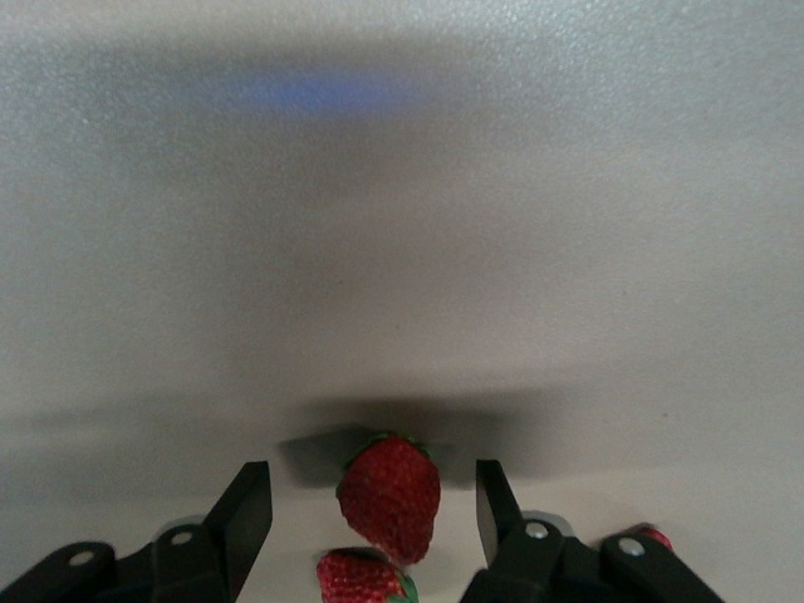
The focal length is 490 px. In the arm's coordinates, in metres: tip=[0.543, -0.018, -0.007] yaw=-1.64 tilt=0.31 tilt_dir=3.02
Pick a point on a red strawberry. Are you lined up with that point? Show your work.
Red strawberry: pixel (390, 490)
Where the gripper would land: (373, 480)
Gap right in the picture ~ 0.007 m
Gap up in the picture ~ 0.014 m, after correcting for the viewing angle (in raw pixels, the point is below the landing spot)
Picture right, in the arm's axes = (cos(yaw), sin(yaw)) = (cos(-1.64), sin(-1.64)) = (-0.069, -0.998)
Picture up, in the arm's axes = (-sin(yaw), cos(yaw)) = (0.998, -0.069)
Move = gap right * picture right + gap up * picture up = 0.007 * (-0.069, -0.998) + 0.014 * (0.998, -0.069) = (0.013, -0.008) m
New position = tip + move = (0.543, -0.018) + (0.013, -0.008) = (0.556, -0.026) m
Length of the move = sqrt(0.013**2 + (-0.008)**2) = 0.015 m
Lined up (within 0.02 m)? 0.015 < 0.02, so yes
